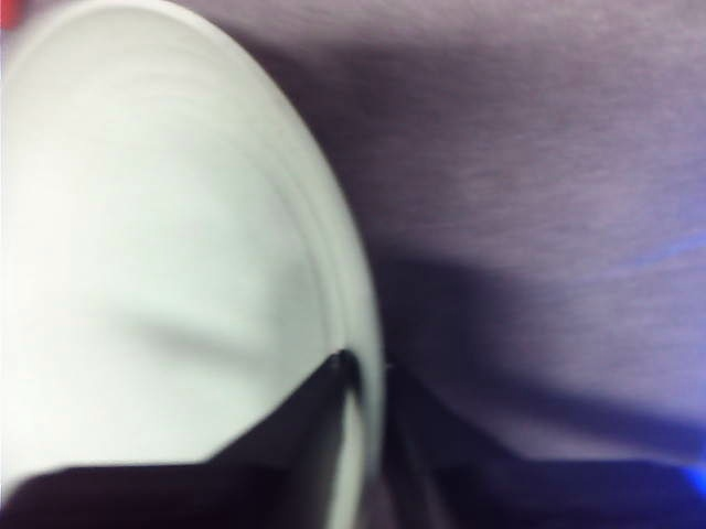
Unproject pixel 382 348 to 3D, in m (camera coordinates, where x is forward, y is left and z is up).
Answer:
(0.144, -0.006, -0.024)

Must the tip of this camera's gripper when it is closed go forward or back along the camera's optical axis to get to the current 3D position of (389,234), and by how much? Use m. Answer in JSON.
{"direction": "forward", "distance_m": 0.018}

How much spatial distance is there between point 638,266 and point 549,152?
0.112ft

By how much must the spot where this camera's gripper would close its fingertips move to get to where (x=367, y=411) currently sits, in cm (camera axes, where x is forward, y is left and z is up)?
(0.7, -0.1, -0.8)

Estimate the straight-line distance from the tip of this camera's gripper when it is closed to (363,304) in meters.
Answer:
0.029

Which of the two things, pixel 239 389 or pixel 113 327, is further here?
pixel 113 327

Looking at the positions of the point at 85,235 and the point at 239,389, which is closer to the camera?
the point at 239,389

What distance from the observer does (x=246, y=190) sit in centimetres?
16.1

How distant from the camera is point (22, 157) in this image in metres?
0.205

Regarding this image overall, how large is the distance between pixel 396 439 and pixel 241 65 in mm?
121

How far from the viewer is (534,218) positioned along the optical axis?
127 millimetres

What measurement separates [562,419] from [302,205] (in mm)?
93

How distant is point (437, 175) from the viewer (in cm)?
13.5

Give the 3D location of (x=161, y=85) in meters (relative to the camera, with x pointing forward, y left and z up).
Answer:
(0.171, 0.068, 0.061)

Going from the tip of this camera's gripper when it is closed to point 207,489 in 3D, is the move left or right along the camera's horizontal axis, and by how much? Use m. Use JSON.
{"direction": "left", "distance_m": 0.017}

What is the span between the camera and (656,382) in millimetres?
117

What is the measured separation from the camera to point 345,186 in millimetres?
146

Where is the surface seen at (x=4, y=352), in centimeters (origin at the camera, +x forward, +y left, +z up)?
(21.8, 15.5, -3.8)

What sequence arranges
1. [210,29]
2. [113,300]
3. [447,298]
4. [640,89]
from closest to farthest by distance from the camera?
[640,89] → [447,298] → [210,29] → [113,300]

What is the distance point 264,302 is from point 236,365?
0.025 meters

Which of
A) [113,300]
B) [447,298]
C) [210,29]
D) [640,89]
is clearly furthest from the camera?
[113,300]

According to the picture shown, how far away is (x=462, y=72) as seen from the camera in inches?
5.21

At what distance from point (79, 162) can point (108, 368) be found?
8.0cm

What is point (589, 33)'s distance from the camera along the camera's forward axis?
119 millimetres

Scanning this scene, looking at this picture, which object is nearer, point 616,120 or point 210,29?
point 616,120

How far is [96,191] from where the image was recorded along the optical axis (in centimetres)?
19.1

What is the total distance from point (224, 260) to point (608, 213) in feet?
0.378
